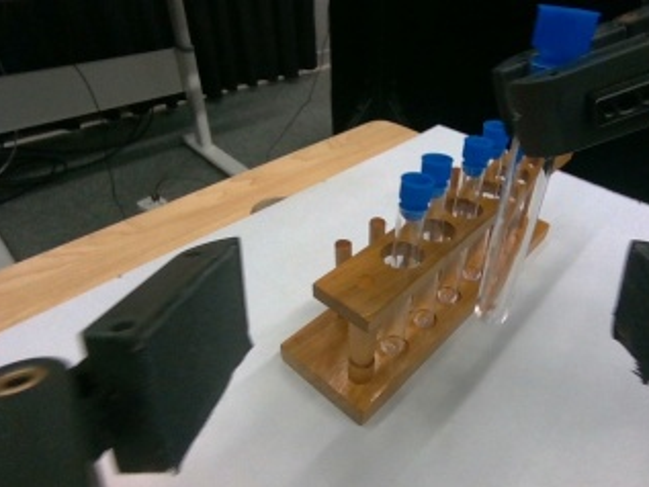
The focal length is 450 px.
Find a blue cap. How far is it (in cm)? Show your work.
Pixel: (566, 27)
Opposite edges: (533, 35), (589, 42)
Size in pixels = sqrt((589 - 533)^2 + (42 - 35)^2) = 56 px
Real size: about 1.6 cm
Distance from the camera = focal length * real size / size in pixels = 450 * 1.6 / 56 = 12.9 cm
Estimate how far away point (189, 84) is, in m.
1.562
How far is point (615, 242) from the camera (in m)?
0.392
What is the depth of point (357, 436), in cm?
24.0
